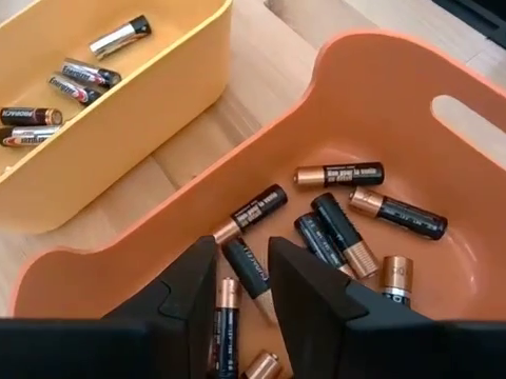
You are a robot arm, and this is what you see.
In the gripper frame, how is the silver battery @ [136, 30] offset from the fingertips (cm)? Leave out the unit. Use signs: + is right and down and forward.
-7.1, -8.4, 18.8
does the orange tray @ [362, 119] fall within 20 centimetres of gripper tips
Yes
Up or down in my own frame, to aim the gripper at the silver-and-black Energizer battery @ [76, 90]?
up
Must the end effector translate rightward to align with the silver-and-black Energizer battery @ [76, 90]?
No
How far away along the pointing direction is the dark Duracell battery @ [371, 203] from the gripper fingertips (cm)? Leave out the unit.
7.4
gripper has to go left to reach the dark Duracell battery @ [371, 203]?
No
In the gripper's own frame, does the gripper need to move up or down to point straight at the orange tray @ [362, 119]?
up
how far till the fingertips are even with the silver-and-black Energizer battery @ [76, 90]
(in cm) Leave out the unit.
15.6
